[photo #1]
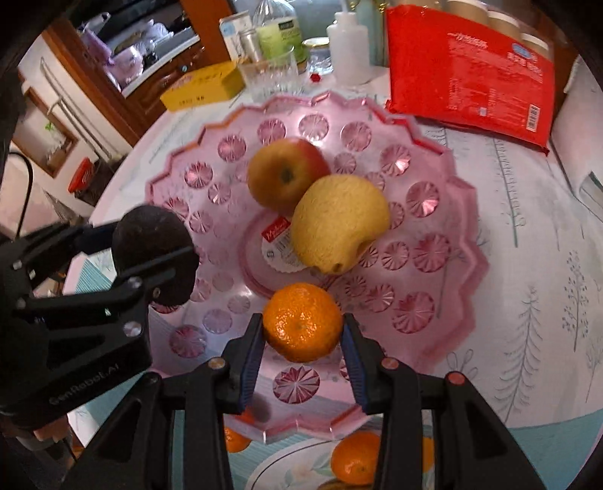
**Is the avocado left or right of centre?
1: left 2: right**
1

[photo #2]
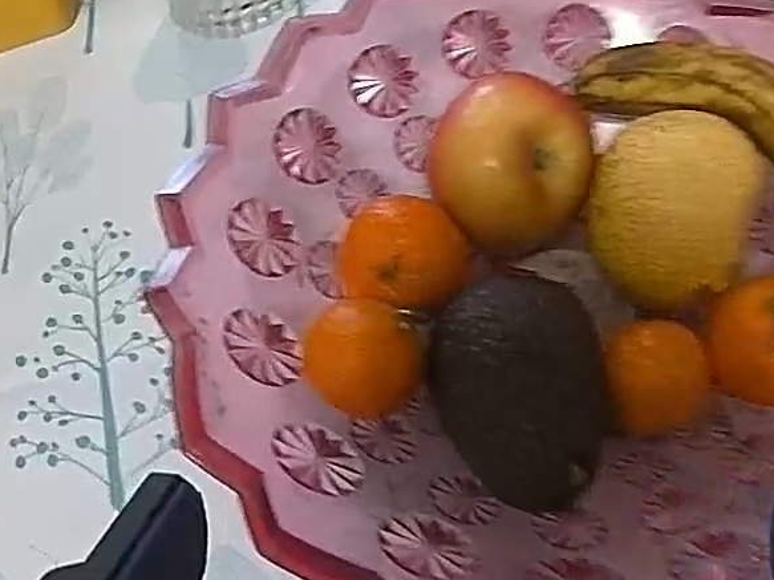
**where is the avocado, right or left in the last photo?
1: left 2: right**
2

